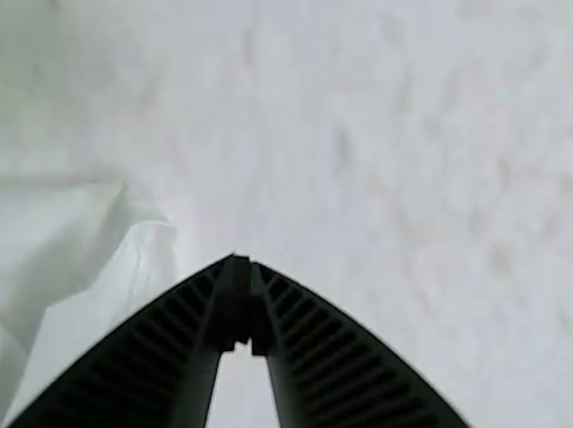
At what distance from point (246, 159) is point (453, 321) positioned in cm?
9.1

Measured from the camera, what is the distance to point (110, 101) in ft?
0.614

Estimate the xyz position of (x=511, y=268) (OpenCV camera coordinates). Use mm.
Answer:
(76, 19, 205)

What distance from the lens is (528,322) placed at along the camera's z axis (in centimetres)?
21.0

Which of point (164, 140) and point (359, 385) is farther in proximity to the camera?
point (164, 140)

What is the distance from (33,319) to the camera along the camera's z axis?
7.65 inches

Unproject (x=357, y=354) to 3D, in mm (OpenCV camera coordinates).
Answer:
(12, 24, 102)

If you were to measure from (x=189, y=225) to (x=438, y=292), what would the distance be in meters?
0.088

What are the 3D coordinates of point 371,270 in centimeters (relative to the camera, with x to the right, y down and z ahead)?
(2.9, 1.9, 20.3)

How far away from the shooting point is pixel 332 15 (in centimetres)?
18.4

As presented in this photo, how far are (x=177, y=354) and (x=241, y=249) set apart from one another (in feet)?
0.327

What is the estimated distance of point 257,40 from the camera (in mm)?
184

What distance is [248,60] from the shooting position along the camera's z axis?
0.186 metres

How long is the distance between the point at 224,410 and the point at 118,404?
0.131 meters

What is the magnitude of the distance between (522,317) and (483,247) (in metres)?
0.029

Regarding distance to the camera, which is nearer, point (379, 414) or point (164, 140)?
point (379, 414)

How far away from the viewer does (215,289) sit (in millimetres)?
121

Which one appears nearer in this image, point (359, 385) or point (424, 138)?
point (359, 385)

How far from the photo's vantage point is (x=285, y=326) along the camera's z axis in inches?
4.36

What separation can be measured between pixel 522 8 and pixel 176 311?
14.4cm

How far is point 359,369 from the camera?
3.86 inches
